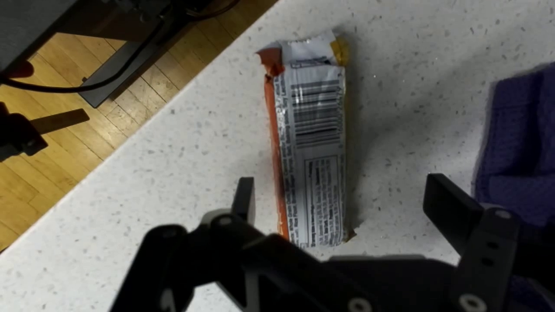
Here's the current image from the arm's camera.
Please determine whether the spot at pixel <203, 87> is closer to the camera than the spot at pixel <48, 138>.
yes

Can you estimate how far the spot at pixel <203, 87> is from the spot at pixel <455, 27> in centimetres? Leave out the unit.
14.2

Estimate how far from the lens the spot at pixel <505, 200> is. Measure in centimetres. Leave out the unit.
17.9

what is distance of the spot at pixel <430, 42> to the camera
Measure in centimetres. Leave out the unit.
17.6

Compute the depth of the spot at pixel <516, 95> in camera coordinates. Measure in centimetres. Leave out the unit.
17.2

